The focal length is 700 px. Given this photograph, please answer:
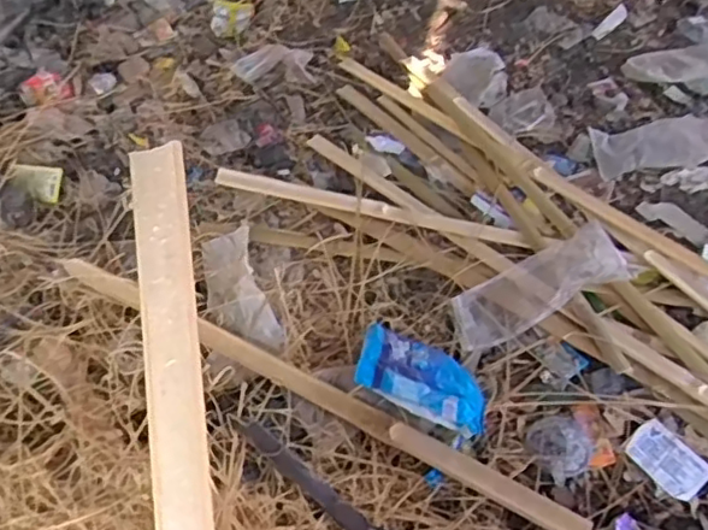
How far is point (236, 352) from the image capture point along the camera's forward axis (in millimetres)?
976

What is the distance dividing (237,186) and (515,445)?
23.74 inches

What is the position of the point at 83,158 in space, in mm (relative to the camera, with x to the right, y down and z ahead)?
(-483, -191, 1250)

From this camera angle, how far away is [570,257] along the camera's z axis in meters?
1.100

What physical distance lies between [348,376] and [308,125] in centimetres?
55.0

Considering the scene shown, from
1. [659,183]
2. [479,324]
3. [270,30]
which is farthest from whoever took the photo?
[270,30]

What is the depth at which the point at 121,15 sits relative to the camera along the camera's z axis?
1.500 meters

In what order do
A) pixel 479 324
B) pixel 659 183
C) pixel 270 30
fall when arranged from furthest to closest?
pixel 270 30 → pixel 659 183 → pixel 479 324

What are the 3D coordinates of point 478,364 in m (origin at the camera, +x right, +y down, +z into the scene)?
(0.185, 0.148, 1.041)

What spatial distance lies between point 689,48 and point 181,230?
1.425m

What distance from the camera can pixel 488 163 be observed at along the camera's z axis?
1257 millimetres

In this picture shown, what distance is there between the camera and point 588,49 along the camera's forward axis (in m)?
1.461

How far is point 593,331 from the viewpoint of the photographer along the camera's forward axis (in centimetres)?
104.1

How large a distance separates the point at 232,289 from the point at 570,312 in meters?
0.510

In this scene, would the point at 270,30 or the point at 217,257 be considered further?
the point at 270,30

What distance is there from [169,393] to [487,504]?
697mm

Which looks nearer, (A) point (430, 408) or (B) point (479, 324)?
(A) point (430, 408)

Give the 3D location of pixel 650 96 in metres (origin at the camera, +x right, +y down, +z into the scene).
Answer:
(0.575, -0.326, 1.355)

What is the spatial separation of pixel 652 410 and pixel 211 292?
65.8 centimetres

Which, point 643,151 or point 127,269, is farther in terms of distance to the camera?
point 643,151

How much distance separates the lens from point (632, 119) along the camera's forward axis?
4.499 ft

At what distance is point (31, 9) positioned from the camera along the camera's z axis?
4.585 ft

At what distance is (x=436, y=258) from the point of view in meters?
1.115
